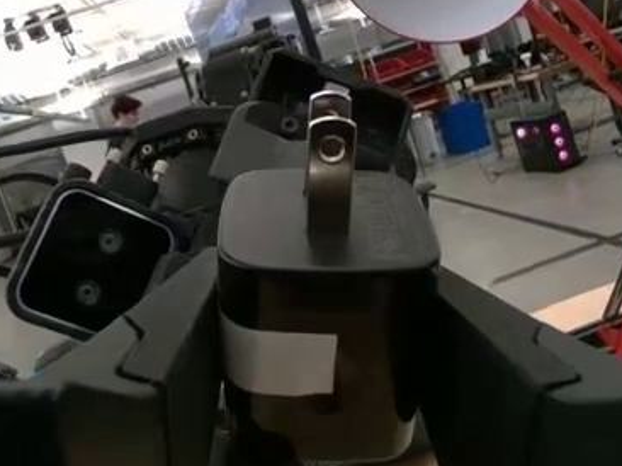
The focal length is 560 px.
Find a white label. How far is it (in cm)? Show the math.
Pixel: (279, 363)
Edge pixels: (222, 349), (334, 372)
Apparent size = sqrt((334 - 222)^2 + (372 - 349)^2) = 114 px
Physical size: about 1.7 cm
Depth = focal length * physical size / apparent size = 560 * 1.7 / 114 = 8.4 cm
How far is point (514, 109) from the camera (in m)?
5.233
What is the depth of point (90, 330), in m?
0.173
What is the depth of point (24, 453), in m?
0.037
